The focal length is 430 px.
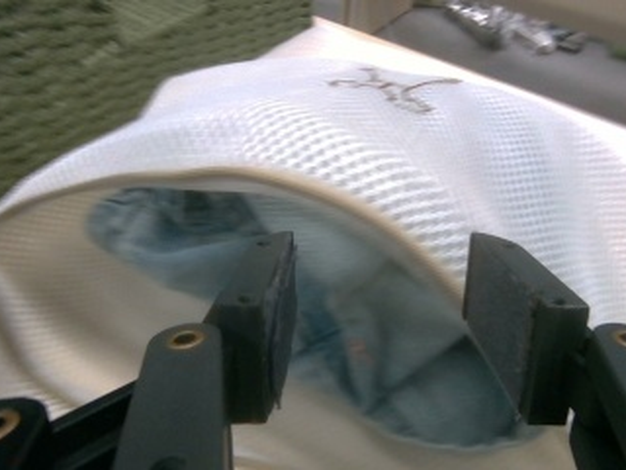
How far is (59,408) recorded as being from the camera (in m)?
0.187

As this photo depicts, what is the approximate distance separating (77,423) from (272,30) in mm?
403

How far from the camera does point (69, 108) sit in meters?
0.281

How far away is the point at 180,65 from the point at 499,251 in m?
0.315

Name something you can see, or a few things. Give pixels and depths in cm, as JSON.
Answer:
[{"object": "basket", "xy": [75, 67], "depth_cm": 27.1}]

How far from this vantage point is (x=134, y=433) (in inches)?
2.06

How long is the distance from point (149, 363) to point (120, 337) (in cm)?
14.6

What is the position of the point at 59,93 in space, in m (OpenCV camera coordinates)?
(-0.156, -0.088, 0.272)

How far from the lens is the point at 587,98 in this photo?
6.856 feet

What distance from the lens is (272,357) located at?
7.8cm

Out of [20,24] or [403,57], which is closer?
[20,24]

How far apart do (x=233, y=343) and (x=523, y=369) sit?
5.1 centimetres

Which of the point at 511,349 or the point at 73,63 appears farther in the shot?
the point at 73,63

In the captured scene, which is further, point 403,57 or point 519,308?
point 403,57

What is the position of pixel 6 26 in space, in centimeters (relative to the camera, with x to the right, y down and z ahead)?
(-16.1, -11.0, 23.4)

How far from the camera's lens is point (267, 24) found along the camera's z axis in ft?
1.289

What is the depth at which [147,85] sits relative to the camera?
32.0 cm

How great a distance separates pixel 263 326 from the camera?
0.074 meters
